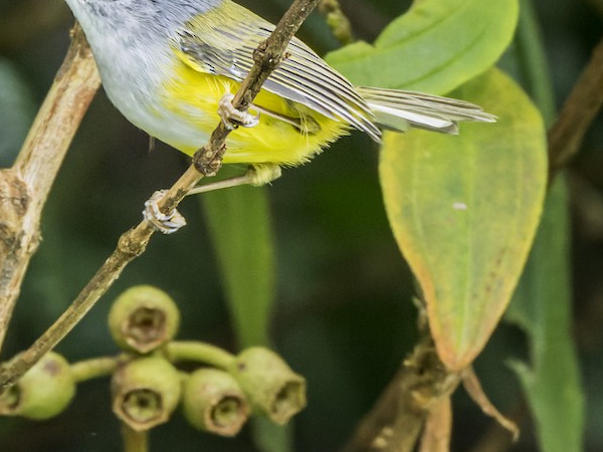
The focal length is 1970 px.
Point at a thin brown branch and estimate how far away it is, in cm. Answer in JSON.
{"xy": [216, 143], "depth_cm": 34.3}
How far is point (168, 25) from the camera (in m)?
0.421
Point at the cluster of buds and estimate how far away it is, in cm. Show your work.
Position in the image: (161, 376)
Edge pixels: (28, 371), (304, 383)
Span in pixels = √((304 - 28)² + (383 - 371)²) = 276 px
Actual span ≈ 5.4 cm
Distance from the camera = focal length × actual span / span in pixels = 1970 × 5.4 / 276 = 38.5 cm
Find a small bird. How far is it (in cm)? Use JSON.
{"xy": [206, 66], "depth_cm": 41.0}
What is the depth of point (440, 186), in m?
0.402
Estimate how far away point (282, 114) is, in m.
0.409
